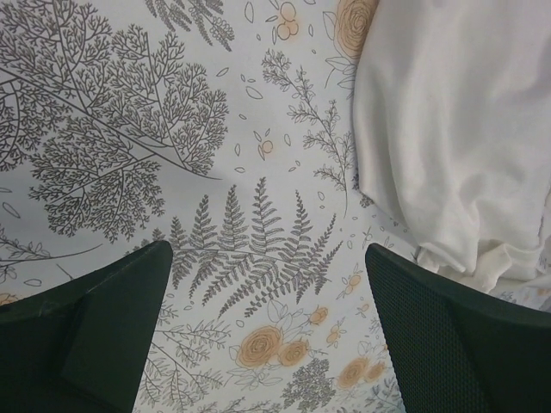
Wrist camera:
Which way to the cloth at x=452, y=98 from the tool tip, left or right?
right
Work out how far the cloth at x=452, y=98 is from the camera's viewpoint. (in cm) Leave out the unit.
22.0
